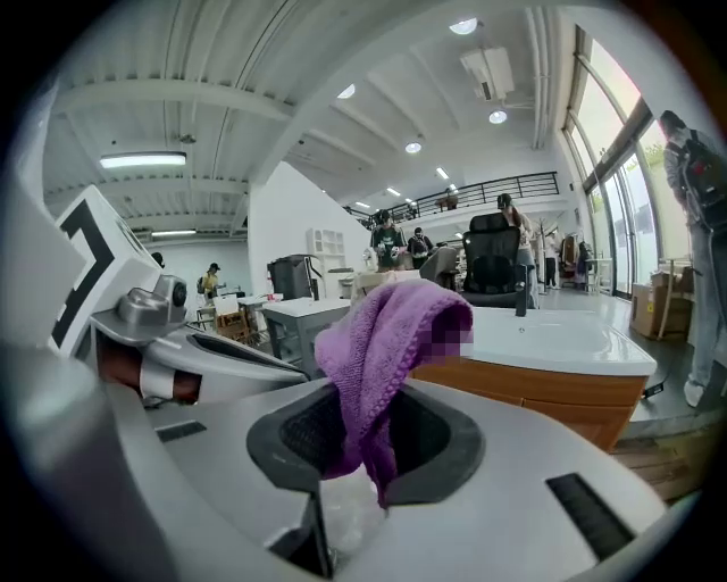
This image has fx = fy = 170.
In terms of depth, which comes first from the camera: the surface at column 483, row 176 or the cloth near column 381, row 340?
The cloth near column 381, row 340
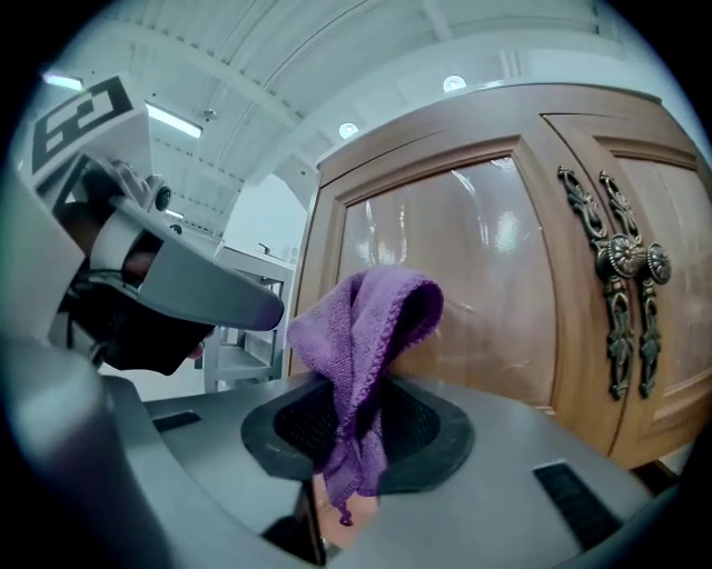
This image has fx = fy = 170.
In terms of depth, which comes first from the camera: the cloth near column 362, row 333 or the surface at column 338, row 221?
The cloth near column 362, row 333
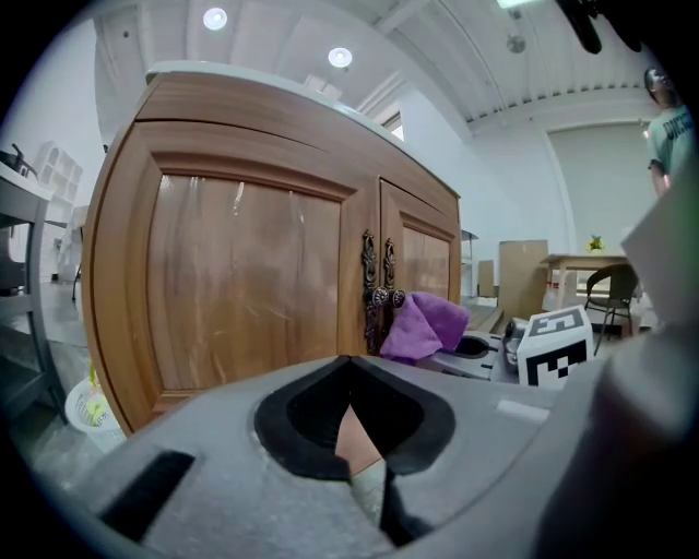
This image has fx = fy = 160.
In terms of depth, which comes first from the camera: the surface at column 484, row 176 or the surface at column 244, row 142?
The surface at column 244, row 142
